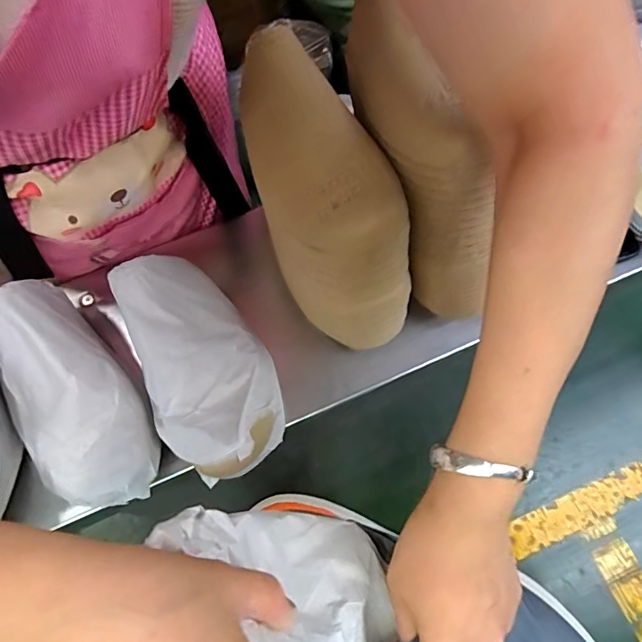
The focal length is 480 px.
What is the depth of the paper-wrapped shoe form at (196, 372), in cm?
41.8
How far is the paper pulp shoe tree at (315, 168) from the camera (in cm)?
41.0
